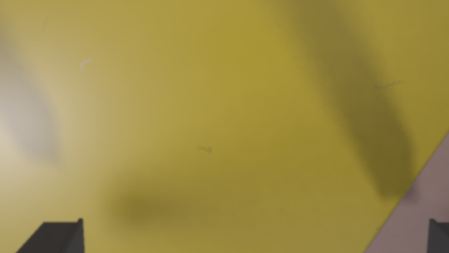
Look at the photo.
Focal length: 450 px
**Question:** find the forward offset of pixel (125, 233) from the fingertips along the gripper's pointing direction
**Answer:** I'd say 1.3 cm.

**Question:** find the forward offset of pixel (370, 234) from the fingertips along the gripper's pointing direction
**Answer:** I'd say 0.9 cm.

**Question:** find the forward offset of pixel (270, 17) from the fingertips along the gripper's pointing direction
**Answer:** I'd say 1.6 cm.

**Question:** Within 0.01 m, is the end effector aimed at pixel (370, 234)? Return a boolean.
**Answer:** False

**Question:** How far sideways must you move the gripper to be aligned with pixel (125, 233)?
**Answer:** Something like 2.8 cm to the left.

